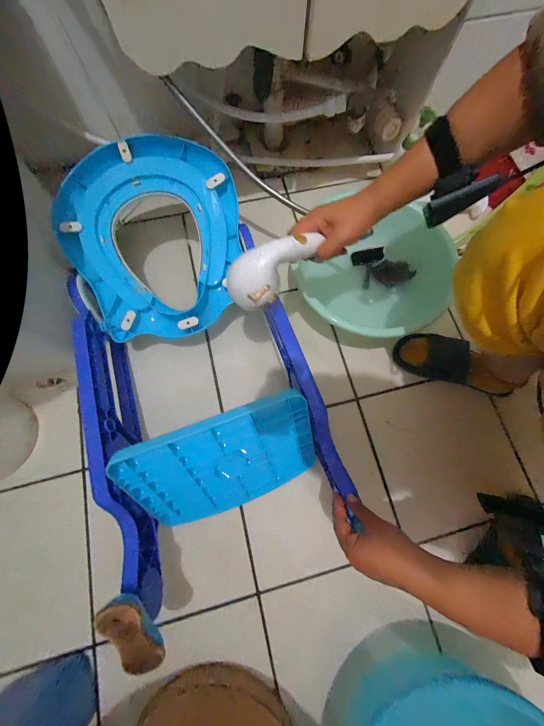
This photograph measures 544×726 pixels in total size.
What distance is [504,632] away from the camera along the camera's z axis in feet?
0.731

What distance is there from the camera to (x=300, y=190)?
69.9 cm

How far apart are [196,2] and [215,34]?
0.035m

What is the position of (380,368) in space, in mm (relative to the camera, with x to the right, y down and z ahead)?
(260, 13, 582)

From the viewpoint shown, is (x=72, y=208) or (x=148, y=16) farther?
(x=72, y=208)

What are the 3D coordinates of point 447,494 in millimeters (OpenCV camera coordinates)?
(378, 283, 522)

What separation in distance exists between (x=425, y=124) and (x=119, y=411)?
81.7 centimetres

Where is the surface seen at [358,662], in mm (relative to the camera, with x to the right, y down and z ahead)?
(143, 497, 402)

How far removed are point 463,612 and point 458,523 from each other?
343 mm

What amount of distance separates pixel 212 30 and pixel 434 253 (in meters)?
0.563

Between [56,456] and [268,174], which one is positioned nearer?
[56,456]

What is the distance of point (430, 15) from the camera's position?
1.245 feet

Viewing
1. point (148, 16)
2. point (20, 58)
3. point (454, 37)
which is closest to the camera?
point (148, 16)

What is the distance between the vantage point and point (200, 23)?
33.5 centimetres

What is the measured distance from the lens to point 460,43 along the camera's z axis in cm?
46.3

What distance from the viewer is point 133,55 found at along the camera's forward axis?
358 millimetres

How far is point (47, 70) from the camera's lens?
0.533 meters

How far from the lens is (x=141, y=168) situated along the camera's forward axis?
478 mm

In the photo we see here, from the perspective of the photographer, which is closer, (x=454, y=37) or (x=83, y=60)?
(x=454, y=37)

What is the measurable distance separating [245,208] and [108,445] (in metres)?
0.676

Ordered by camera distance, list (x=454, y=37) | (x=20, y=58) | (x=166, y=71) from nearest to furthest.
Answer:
(x=166, y=71), (x=454, y=37), (x=20, y=58)

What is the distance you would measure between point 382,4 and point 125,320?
2.081 feet

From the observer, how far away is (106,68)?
22.28 inches
